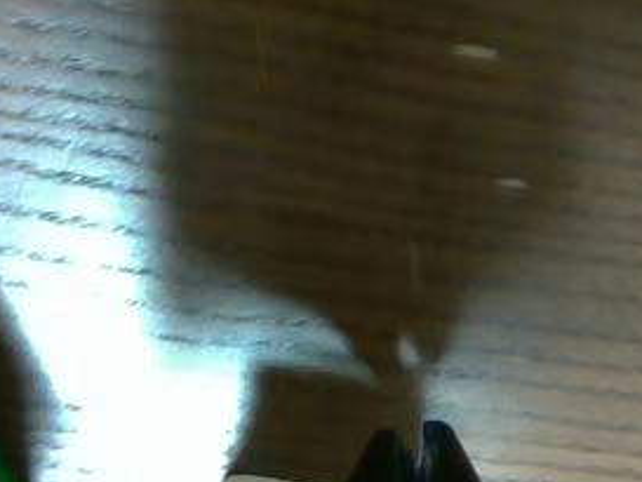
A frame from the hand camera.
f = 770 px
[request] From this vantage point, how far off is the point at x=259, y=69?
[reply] I'd estimate 9.3 cm.
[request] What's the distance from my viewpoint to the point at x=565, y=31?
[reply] It's roughly 9.0 cm from the lens.
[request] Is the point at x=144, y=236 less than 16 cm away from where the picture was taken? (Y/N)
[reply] Y
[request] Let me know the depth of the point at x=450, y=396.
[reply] Looks like 11.0 cm.
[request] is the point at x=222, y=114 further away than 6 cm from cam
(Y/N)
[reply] Y
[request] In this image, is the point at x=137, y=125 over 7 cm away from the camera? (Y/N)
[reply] Y
